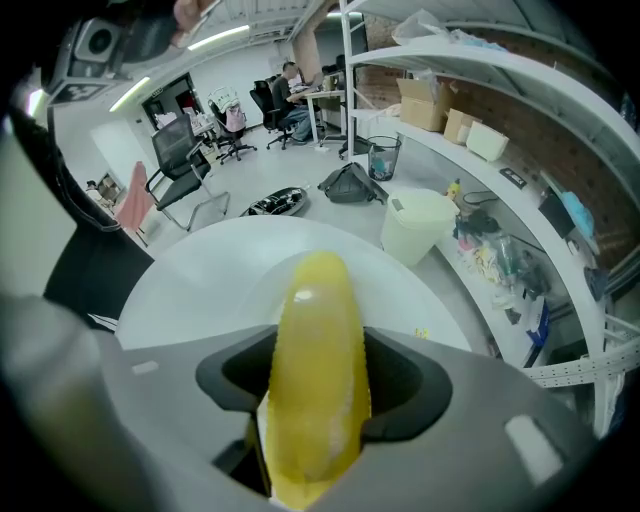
1. Report the depth value at the point at 258,118.
[A] 2.33 m
[B] 3.54 m
[C] 1.53 m
[B]
2. What's the distance to the point at 376,206 from the camera position?
[A] 1.93 m
[B] 1.11 m
[C] 3.37 m
[D] 0.64 m
[B]
3. Tell me the distance from the viewpoint to the point at 304,140.
[A] 6.22 m
[B] 4.31 m
[C] 2.98 m
[D] 2.06 m
[D]
4. Who's farther from the camera here, the point at 325,141 or the point at 200,213?
[A] the point at 325,141
[B] the point at 200,213
[A]
5. Find which of the point at 209,187 and the point at 330,209 lies farther from the camera.
[A] the point at 209,187
[B] the point at 330,209
[A]
6. dist the point at 330,209 to the point at 200,213?
[A] 2.43 m
[B] 1.39 m
[C] 0.45 m
[D] 0.79 m
[B]
